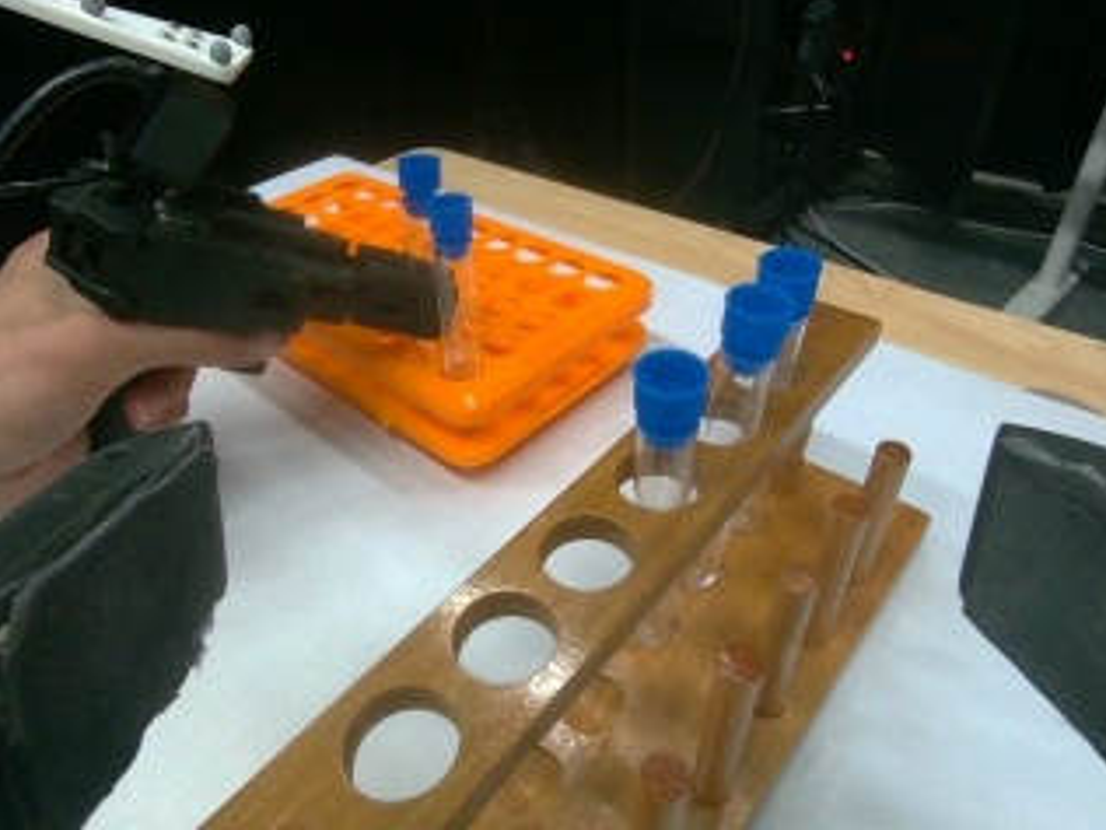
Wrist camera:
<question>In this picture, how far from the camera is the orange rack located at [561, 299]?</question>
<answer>The depth is 34.7 centimetres.</answer>
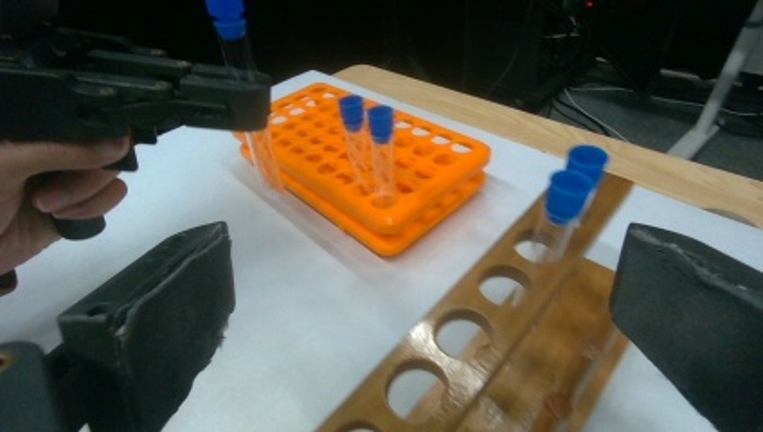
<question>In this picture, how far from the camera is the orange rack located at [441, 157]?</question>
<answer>The depth is 31.8 centimetres.</answer>
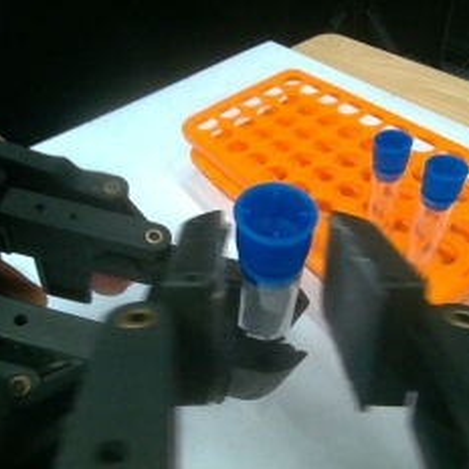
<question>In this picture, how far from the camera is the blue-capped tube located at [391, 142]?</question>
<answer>The depth is 18.6 centimetres.</answer>
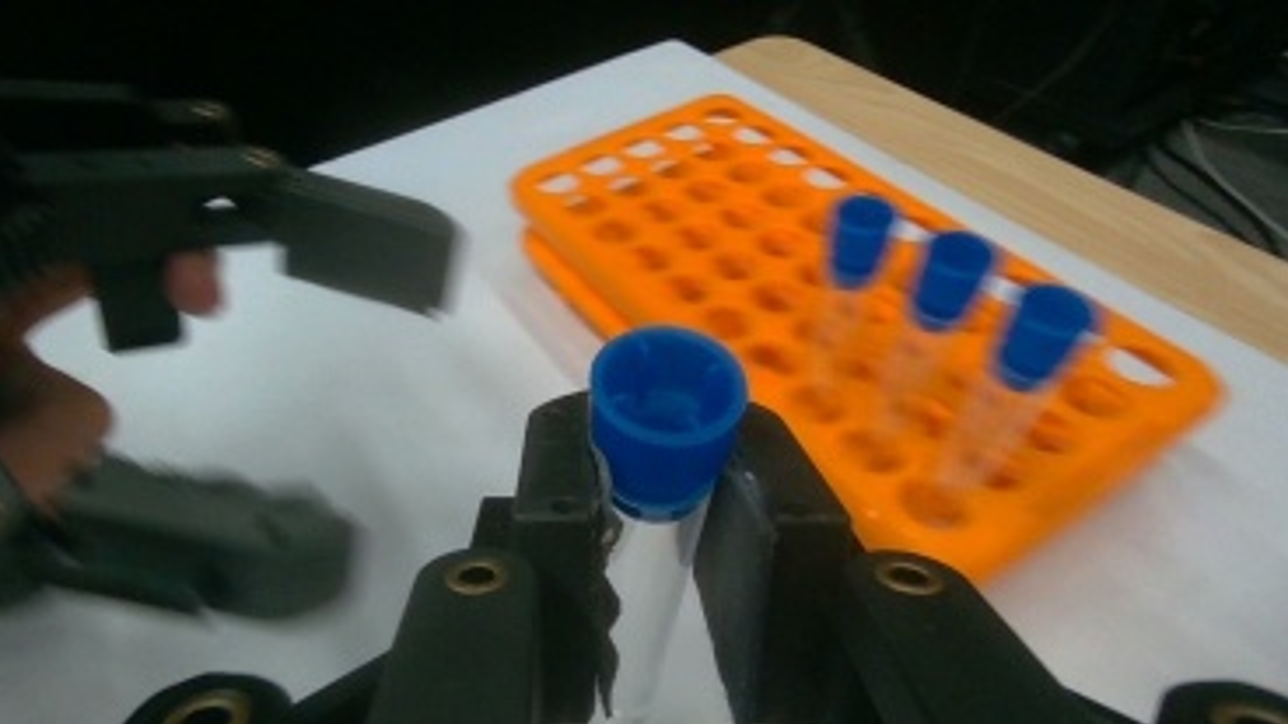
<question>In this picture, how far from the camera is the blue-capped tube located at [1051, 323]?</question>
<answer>The depth is 14.8 centimetres.</answer>
